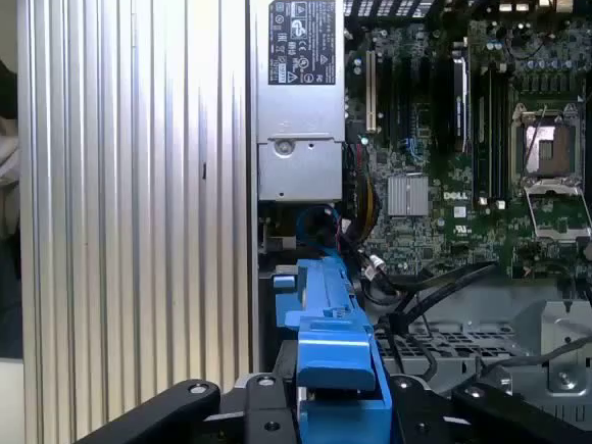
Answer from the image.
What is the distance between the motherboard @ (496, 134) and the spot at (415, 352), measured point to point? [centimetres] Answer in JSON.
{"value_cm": 24.6}

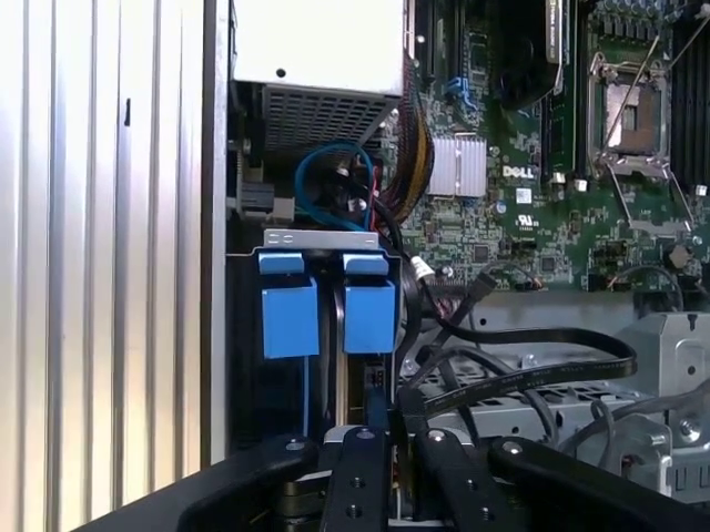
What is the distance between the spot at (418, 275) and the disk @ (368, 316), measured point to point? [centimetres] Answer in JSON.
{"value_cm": 7.4}

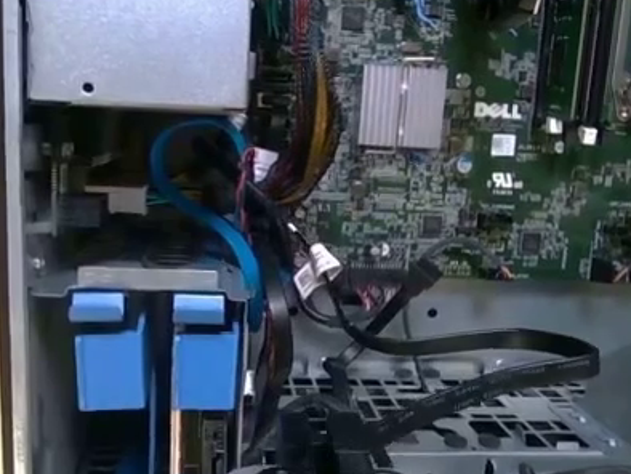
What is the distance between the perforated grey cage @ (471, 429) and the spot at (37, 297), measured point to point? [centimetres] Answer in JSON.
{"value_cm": 21.5}

